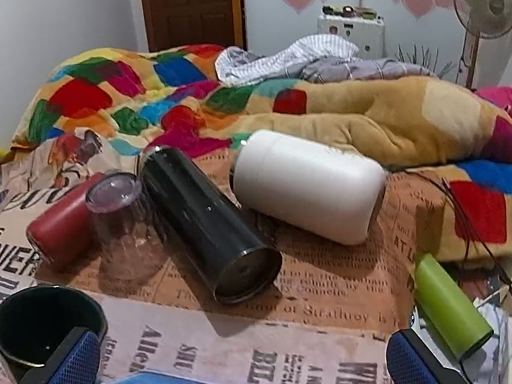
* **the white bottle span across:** 7.9 centimetres
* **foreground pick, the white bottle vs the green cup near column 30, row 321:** the green cup
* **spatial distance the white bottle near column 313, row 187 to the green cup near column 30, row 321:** 24.5 centimetres
